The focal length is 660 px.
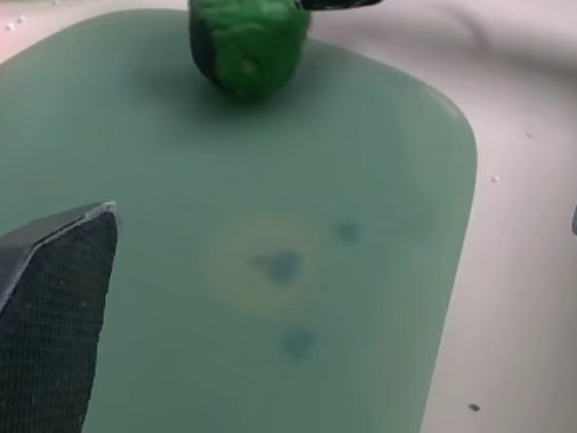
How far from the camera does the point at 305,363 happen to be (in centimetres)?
19.5

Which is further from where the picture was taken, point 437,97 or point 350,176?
point 437,97

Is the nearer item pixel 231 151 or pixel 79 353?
pixel 79 353

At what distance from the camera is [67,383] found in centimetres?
8.1

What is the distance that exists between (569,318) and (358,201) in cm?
8.3

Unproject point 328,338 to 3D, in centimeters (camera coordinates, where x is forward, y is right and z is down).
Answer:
(20.2, 1.2, 3.7)

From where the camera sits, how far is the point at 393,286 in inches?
8.71

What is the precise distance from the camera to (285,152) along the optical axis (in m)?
0.264

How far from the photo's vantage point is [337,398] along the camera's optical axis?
0.615ft

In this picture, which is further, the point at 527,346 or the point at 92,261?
the point at 527,346

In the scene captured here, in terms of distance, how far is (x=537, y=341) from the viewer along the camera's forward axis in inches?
8.31

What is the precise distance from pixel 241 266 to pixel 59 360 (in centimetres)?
14.1

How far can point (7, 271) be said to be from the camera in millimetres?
72

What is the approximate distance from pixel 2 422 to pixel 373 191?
0.201 metres

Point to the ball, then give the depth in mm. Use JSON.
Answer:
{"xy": [250, 27], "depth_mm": 264}

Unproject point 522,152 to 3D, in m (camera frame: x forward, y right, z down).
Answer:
(0.290, 0.103, -0.028)

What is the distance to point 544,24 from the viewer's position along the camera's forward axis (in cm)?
40.4

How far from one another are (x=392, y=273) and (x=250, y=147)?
3.12 inches
